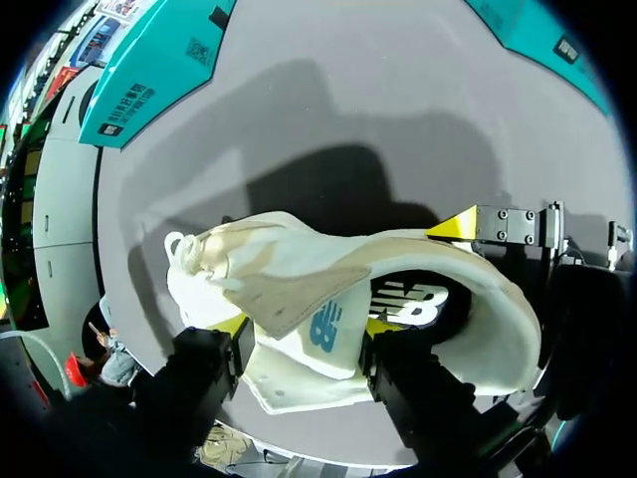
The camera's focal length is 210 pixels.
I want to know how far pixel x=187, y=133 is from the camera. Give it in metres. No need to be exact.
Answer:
~0.23 m
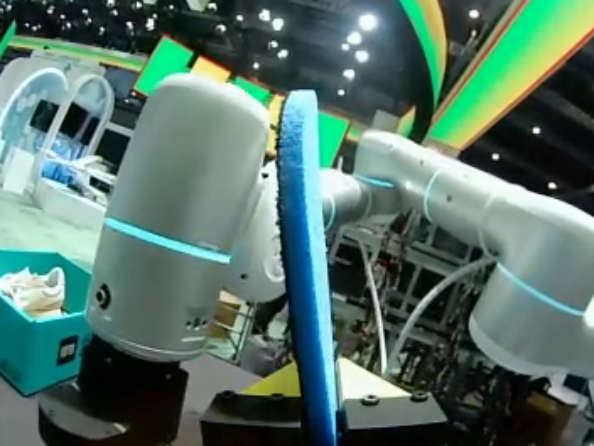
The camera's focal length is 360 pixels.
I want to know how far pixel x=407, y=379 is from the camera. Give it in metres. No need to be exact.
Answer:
~2.40 m
